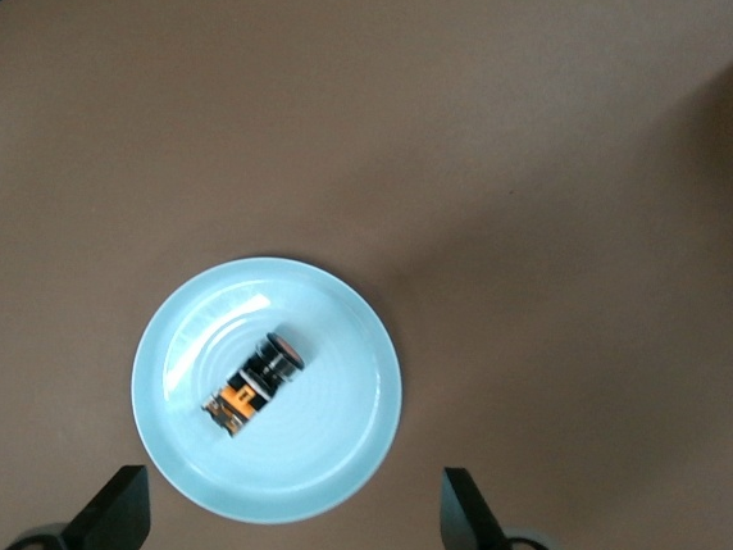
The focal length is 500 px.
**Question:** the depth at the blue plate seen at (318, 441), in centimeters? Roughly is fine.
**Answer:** 36

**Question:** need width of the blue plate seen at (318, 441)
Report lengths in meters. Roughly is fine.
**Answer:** 0.18

